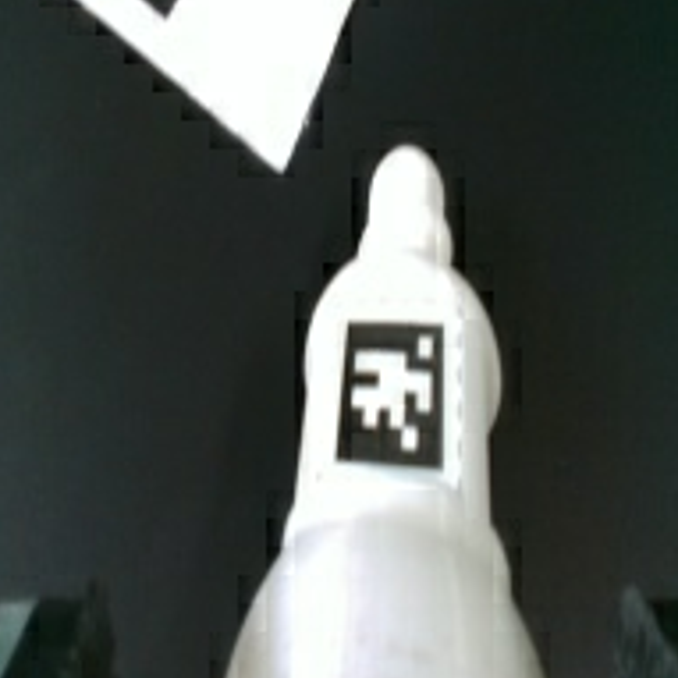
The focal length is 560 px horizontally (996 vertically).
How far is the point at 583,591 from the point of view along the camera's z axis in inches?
5.82

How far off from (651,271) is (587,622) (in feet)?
0.25

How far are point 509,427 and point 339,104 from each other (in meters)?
0.08

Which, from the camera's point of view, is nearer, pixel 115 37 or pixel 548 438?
pixel 548 438

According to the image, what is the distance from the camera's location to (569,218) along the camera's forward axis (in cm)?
18.5

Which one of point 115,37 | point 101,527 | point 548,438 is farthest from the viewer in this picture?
point 115,37

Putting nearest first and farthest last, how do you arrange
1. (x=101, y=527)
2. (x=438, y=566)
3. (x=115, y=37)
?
(x=438, y=566), (x=101, y=527), (x=115, y=37)

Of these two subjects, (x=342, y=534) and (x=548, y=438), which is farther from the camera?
(x=548, y=438)

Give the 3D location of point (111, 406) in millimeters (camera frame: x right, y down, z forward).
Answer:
(-59, 10, 144)

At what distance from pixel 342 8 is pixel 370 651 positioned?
0.15 metres

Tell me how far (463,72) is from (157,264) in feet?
0.36

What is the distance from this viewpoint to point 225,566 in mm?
136

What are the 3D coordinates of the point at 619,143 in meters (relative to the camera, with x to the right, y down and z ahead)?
(0.098, -0.038, 0.198)

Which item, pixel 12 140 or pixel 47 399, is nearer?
pixel 47 399

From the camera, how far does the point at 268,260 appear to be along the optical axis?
16.3 cm

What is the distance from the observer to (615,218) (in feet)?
0.62

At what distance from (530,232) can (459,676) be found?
0.12 m

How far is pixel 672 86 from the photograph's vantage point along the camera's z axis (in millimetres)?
211

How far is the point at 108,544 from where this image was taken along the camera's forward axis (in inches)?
5.27

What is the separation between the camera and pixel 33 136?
165 mm

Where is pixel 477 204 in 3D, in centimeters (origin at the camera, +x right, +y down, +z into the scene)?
(4.5, -2.4, 18.1)

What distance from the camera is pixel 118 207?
162mm

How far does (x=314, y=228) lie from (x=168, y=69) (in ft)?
0.18
